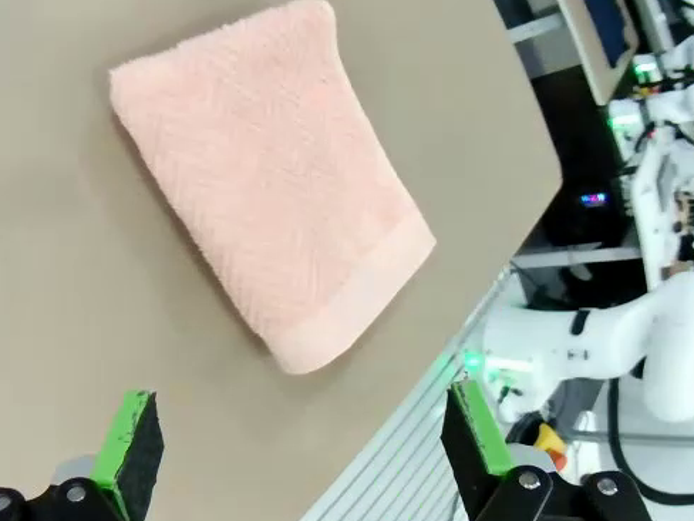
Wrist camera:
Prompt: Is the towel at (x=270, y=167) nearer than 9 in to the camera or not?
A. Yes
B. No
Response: B.

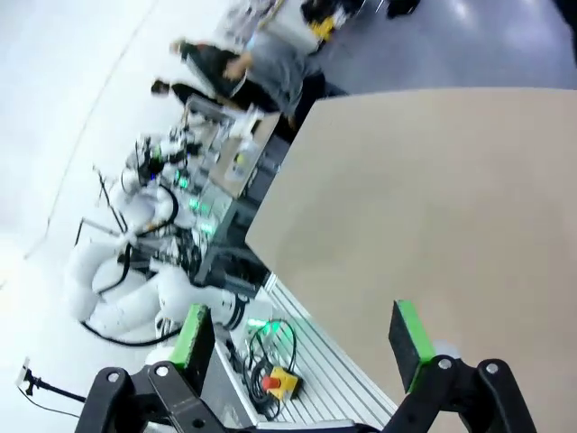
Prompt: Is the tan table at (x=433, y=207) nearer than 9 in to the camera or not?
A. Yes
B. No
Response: B.

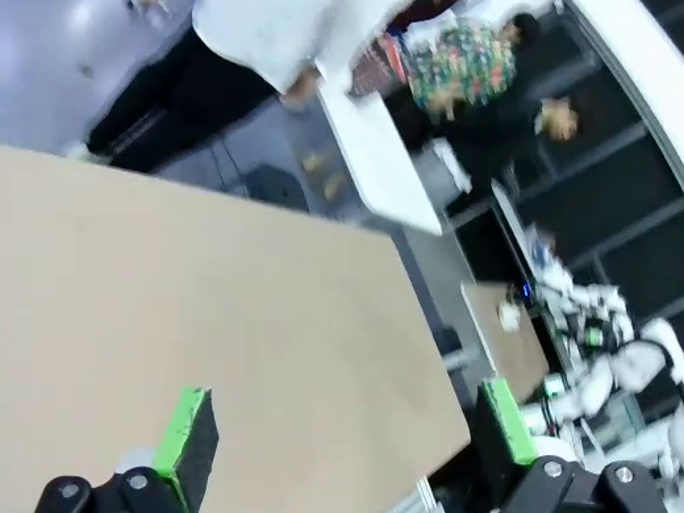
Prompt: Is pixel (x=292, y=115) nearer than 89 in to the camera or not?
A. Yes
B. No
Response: B.

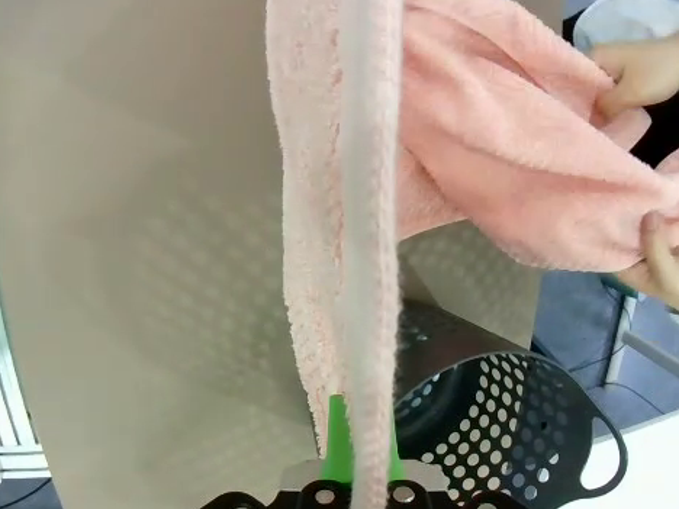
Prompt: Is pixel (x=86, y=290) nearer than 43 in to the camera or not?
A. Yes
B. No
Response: A.

